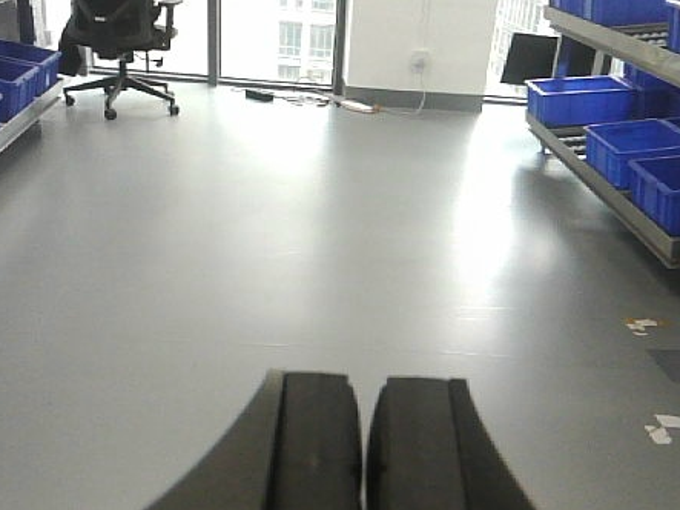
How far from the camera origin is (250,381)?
184.0 centimetres

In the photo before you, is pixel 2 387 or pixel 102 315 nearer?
pixel 2 387

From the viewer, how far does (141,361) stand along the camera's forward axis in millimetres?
1883

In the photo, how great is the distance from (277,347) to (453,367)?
462mm

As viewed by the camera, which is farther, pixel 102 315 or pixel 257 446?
pixel 102 315

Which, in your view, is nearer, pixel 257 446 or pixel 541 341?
pixel 257 446

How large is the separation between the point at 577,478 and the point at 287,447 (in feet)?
5.43

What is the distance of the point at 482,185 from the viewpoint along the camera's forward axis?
3.35 meters

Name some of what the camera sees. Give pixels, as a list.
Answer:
- shelf (639, 62)

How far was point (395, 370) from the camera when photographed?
6.354 feet

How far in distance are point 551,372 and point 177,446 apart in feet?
3.19

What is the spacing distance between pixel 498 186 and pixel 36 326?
2.06 m

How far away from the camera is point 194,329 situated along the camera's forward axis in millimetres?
2045

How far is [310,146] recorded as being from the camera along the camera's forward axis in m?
3.67

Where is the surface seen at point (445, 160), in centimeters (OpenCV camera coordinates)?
(50.6, -45.0, 362.6)

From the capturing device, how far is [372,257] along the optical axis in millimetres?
2563

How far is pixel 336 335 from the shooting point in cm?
206.6

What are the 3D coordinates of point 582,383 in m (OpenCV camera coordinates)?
(0.621, 0.328, 1.949)
